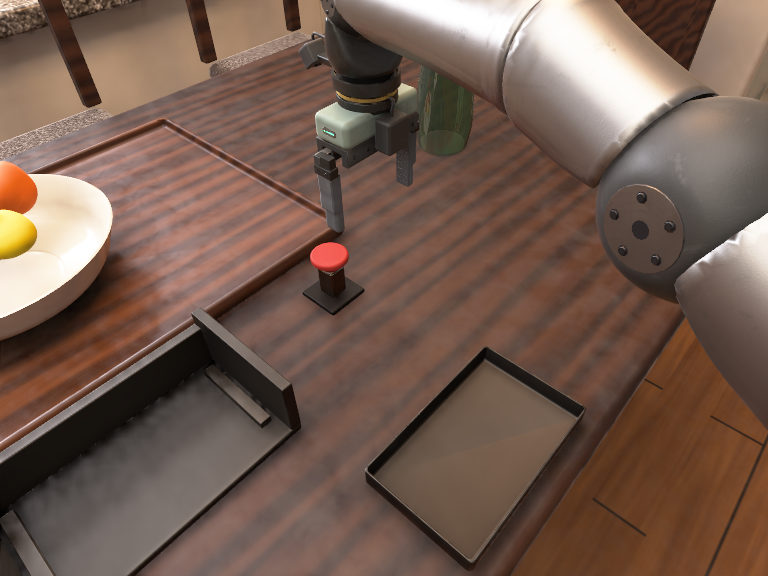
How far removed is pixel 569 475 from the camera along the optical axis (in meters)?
0.625

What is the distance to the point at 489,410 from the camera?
682 millimetres

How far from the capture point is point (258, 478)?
0.625 meters

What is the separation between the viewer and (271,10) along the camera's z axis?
6.201 feet

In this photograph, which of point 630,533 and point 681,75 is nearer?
point 681,75

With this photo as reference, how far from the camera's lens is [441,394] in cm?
67.6

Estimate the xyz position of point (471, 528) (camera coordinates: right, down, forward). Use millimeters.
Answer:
(94, 259, 578)

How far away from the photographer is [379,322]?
794 mm

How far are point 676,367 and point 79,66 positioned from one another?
6.030ft

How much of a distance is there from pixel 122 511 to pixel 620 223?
0.590m

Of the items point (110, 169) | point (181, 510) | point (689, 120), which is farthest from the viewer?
point (110, 169)

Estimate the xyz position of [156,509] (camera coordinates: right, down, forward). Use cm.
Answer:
(-25.0, 24.3, 59.1)

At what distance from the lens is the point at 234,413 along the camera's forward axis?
2.218 feet

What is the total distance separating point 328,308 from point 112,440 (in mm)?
328

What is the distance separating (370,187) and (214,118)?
468 millimetres

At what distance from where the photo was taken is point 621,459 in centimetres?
144.6

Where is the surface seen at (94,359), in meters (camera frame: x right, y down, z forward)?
(-0.397, 0.098, 0.738)

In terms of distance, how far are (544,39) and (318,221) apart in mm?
698

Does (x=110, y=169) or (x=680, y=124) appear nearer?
(x=680, y=124)

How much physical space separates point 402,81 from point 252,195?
0.589 metres

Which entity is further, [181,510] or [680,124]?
[181,510]

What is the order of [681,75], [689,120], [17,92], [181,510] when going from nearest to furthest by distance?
[689,120], [681,75], [181,510], [17,92]

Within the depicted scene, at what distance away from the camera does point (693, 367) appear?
165.6 cm
